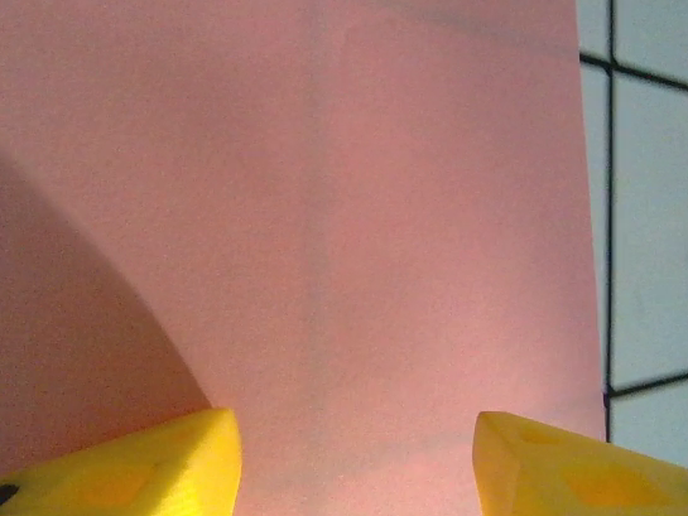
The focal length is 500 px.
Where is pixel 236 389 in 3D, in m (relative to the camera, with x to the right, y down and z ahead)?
(-0.020, 0.025, 0.095)

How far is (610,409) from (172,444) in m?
0.13

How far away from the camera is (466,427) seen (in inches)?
4.88

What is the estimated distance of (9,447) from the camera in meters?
0.08

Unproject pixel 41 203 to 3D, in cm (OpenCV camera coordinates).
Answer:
(-4.8, -0.9, 7.9)

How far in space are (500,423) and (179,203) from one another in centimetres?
6.7

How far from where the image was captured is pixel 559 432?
80 millimetres

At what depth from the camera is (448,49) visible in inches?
4.64

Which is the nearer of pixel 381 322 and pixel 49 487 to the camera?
pixel 49 487

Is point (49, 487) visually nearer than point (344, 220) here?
Yes

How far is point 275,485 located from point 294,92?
0.08 metres

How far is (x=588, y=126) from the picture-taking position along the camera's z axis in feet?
0.47

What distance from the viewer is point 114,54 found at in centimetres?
8.3

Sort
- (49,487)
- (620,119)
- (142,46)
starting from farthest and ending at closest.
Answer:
(620,119) > (142,46) > (49,487)

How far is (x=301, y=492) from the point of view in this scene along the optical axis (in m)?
0.10

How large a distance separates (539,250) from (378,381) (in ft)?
0.20

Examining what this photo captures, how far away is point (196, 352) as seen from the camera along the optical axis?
0.09 metres

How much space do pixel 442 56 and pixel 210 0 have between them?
0.06 m

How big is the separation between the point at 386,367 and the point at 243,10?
79mm

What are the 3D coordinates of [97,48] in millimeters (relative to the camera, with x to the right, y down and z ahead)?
(-41, -35, 82)

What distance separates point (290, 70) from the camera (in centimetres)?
9.9

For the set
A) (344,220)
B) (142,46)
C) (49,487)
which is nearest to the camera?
(49,487)

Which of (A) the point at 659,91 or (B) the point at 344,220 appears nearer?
(B) the point at 344,220
